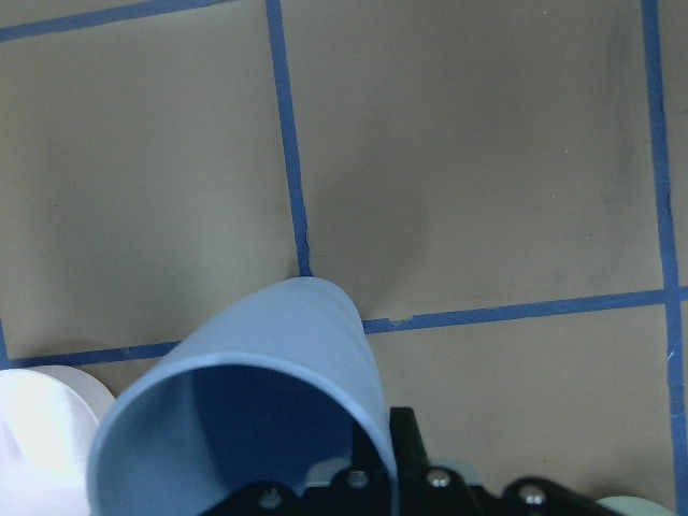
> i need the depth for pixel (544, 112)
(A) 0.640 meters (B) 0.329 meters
B
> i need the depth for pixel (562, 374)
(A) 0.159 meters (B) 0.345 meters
B
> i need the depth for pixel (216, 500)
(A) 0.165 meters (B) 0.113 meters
A
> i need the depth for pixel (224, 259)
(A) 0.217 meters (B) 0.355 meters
B
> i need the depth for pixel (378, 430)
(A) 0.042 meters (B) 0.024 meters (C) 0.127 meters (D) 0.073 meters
C
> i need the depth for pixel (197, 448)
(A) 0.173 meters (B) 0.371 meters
A
